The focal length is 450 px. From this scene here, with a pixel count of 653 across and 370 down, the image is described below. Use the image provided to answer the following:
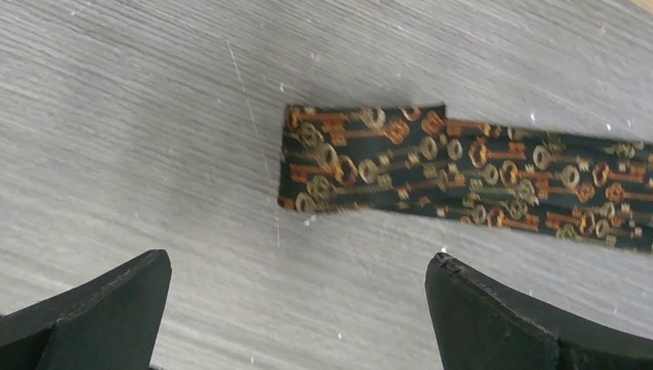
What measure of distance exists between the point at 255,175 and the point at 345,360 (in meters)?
0.121

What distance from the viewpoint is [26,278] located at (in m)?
0.230

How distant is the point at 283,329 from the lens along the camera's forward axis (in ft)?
0.824

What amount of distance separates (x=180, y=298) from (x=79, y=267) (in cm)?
5.7

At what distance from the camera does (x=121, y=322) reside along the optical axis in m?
0.107

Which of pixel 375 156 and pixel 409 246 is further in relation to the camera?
pixel 409 246

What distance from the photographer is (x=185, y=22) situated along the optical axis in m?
0.220

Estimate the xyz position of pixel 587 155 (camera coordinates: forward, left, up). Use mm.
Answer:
(244, -138, 16)

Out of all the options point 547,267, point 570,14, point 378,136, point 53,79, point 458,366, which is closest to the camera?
point 458,366

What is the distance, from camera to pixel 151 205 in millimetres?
232

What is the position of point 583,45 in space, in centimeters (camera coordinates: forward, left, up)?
(24.4, -13.5, 7.3)

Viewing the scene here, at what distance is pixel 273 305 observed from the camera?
0.815ft

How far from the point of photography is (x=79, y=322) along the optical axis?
0.087m

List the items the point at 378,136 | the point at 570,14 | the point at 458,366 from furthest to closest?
the point at 570,14 > the point at 378,136 > the point at 458,366

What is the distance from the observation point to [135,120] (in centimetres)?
22.4

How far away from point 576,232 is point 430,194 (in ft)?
0.356

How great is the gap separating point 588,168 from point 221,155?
0.640ft

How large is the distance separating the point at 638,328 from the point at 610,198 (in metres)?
0.091

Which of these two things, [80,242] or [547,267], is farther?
[547,267]

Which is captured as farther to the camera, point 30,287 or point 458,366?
point 30,287

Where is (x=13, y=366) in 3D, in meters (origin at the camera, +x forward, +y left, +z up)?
(0.066, 0.050, -0.029)

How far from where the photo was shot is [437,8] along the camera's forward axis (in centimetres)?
23.3

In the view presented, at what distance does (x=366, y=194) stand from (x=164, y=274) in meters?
0.091
